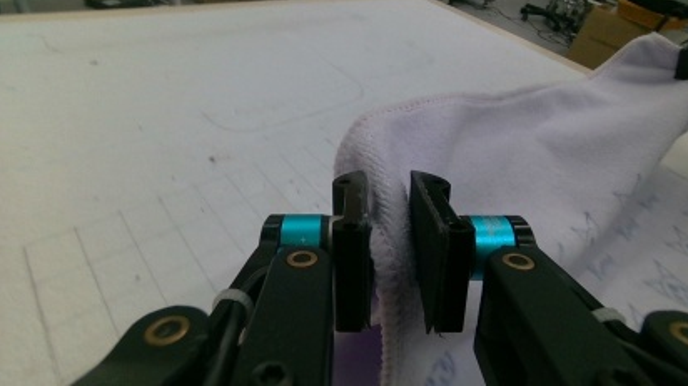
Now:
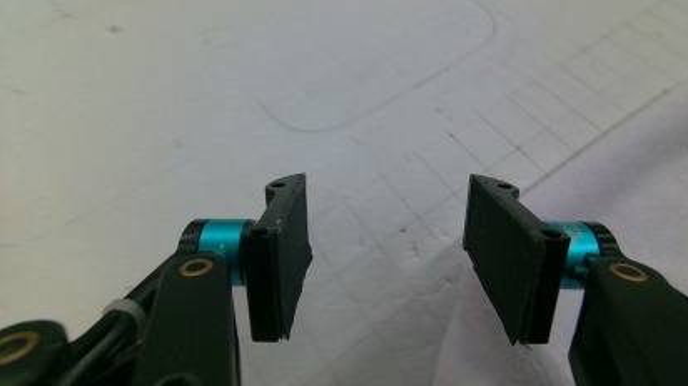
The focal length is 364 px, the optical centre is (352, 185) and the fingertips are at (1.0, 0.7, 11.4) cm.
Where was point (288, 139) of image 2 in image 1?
[220, 133]
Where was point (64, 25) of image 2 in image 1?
[53, 56]
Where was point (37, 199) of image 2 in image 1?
[23, 148]
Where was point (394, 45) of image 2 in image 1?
[296, 93]
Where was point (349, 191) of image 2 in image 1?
[260, 161]
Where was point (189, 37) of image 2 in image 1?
[154, 73]
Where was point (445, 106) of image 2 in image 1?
[325, 126]
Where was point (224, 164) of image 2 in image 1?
[174, 142]
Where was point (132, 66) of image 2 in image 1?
[108, 84]
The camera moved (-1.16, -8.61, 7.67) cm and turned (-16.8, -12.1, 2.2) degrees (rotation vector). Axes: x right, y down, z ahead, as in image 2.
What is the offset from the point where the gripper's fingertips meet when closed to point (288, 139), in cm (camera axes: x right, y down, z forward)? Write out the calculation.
Same point in image 1: (220, 133)
Lens distortion: small
Corrected for the turn = (220, 133) rotated by (16.8, 12.1, -2.2) degrees = (291, 26)
Disparity in y = 26 - 139 = -113 px
Pixels from centre = 26 - 185 = -159 px
Depth = (focal length * move down - pixels from centre * move ahead) / disparity = (364 * (-8.61) - (-159) * 7.67) / (-113) = (-3134.04 - (-1219.53)) / (-113) = -1914.51 / (-113) = 16.9 cm
Right of the camera = (x - centre x) * depth / focal length = (288 - 352) * 16.9 / 364 = -3.0 cm
Down from the camera = (y - centre y) * depth / focal length = (139 - 185) * 16.9 / 364 = -2.1 cm
From the fingertips = (right, down, depth) - fingertips = (-3.0, -2.1, 16.9) - (1.0, 0.7, 11.4) = (-4.0, -2.8, 5.5) cm
Between the fingers? no
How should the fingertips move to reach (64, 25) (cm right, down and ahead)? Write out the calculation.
Same point in image 1: (53, 56)
Lens distortion: small
Corrected for the turn = (53, 56) rotated by (16.8, 12.1, -2.2) degrees = (126, -40)
Disparity in y = -40 - 25 = -65 px
Pixels from centre = -40 - 185 = -225 px
Depth = (focal length * move down - pixels from centre * move ahead) / disparity = (364 * (-8.61) - (-225) * 7.67) / (-65) = (-3134.04 - (-1725.75)) / (-65) = -1408.29 / (-65) = 21.7 cm
Right of the camera ~ -17.4 cm
Down from the camera ~ -9.6 cm
From the fingertips = (right, down, depth) - fingertips = (-17.4, -9.6, 21.7) - (1.0, 0.7, 11.4) = (-18.4, -10.3, 10.3) cm
Between the fingers? no
